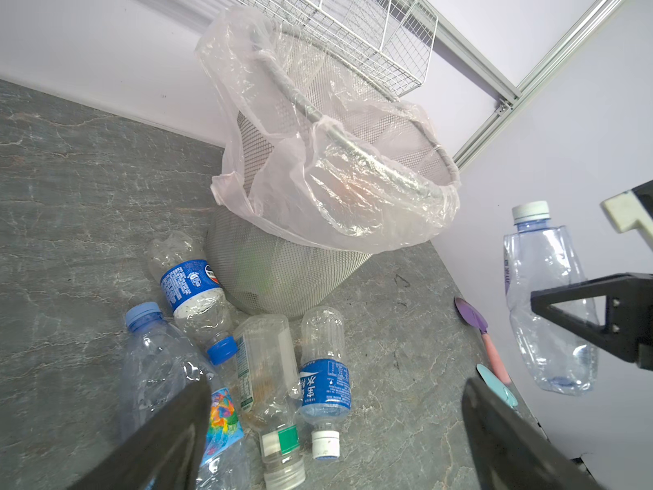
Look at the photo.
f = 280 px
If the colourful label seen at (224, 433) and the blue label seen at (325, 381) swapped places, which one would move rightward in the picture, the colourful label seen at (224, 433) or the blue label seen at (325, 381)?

the colourful label

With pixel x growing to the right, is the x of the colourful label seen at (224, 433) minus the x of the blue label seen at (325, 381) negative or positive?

negative

